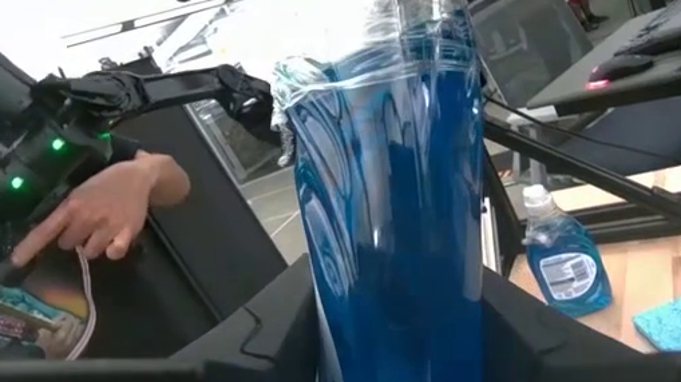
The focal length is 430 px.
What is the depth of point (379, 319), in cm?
7.3
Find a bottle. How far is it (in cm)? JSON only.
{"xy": [563, 258], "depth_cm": 47.8}
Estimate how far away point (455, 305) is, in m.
0.073
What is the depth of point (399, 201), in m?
0.070
